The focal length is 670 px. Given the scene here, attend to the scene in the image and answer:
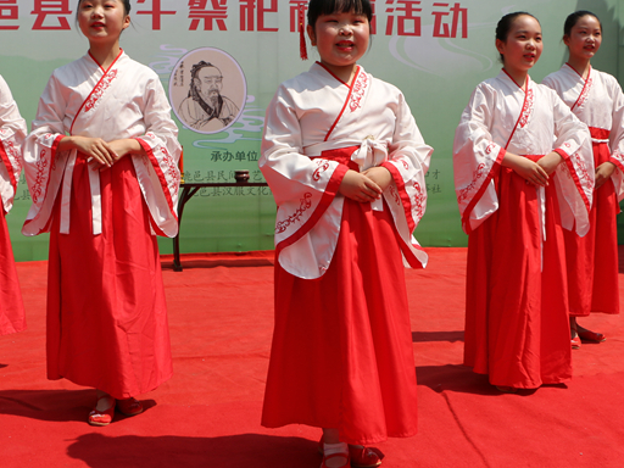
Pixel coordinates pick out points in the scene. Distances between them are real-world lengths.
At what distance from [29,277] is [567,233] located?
4401mm

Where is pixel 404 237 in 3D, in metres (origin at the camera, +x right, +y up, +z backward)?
(0.28, -0.01, -2.06)

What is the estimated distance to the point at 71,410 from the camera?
2.62m

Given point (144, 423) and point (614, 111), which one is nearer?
point (144, 423)

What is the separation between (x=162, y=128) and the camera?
258 centimetres

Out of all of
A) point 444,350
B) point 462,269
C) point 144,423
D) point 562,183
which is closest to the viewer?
point 144,423

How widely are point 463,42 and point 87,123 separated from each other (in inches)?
218

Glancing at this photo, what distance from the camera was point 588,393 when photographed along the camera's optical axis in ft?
9.33

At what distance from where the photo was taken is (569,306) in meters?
3.39

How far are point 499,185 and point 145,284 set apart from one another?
151cm

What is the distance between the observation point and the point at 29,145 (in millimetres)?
2541

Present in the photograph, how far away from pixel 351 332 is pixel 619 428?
1205 millimetres

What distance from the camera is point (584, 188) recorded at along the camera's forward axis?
116 inches

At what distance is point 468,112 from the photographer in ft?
9.43

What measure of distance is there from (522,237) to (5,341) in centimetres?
276

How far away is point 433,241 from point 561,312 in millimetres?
4483

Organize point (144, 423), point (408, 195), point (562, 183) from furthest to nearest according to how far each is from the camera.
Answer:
point (562, 183), point (144, 423), point (408, 195)

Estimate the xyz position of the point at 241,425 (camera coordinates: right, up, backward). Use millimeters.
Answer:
(-254, -690, -2454)

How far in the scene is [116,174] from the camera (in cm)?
249

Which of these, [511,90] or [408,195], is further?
[511,90]

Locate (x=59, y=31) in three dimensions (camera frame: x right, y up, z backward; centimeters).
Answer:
(-239, 192, -621)

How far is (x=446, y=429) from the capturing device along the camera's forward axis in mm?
2428

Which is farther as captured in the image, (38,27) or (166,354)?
(38,27)
